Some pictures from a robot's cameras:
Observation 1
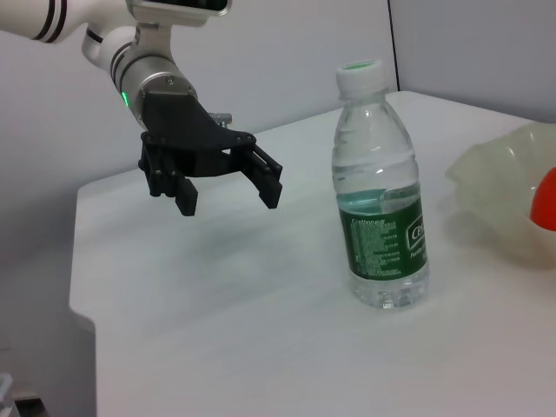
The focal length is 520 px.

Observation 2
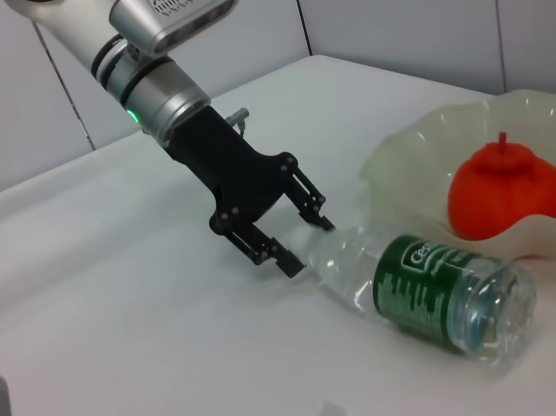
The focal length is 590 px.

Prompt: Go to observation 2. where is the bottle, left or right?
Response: Right.

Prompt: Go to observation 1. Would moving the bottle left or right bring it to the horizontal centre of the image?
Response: Left.

